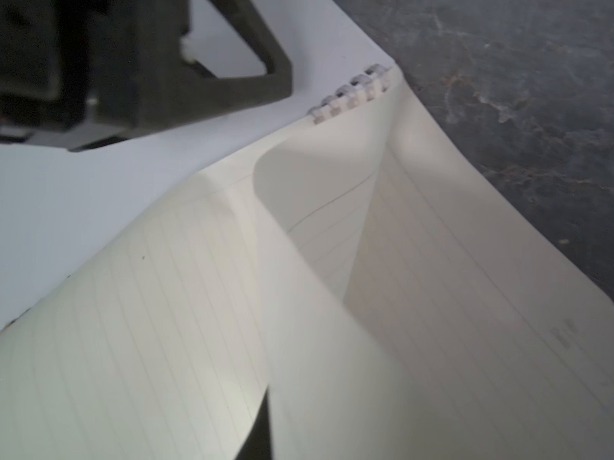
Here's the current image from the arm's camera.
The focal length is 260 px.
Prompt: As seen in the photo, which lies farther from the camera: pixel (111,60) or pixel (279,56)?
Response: pixel (279,56)

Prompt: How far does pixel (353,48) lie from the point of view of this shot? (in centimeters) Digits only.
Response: 14.6

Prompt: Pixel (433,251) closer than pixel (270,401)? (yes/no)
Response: no

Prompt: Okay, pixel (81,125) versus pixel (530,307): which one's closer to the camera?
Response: pixel (81,125)

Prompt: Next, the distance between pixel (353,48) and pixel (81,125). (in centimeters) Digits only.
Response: 13.8

